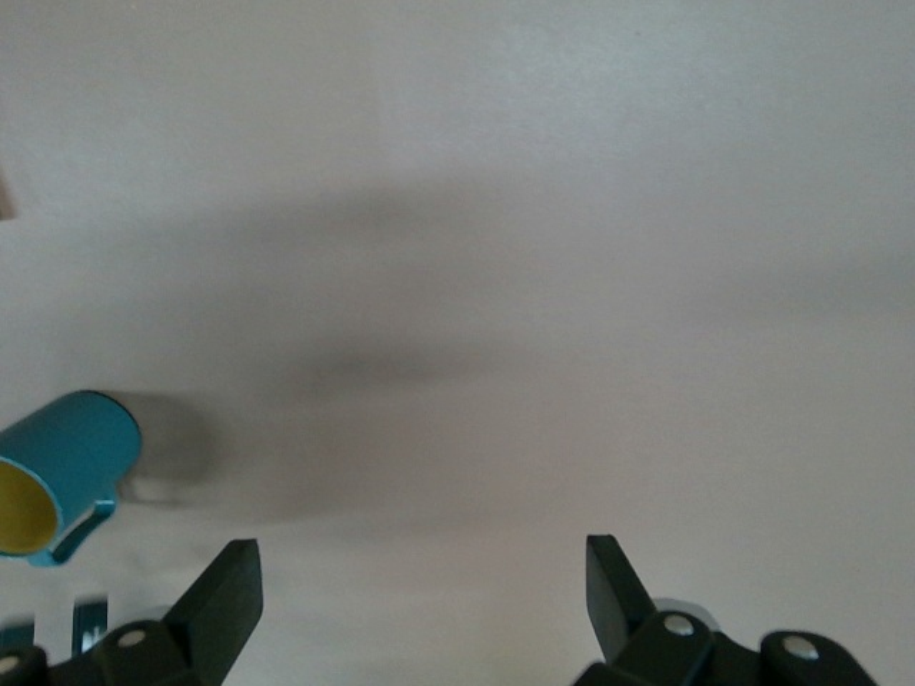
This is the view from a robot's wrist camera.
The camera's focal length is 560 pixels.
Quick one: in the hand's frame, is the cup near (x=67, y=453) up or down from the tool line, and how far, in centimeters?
Go 3.6 cm down.
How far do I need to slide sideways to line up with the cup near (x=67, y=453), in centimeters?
Estimate: 24.9 cm left.
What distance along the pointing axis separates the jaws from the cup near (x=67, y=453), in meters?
Around 0.200 m forward.
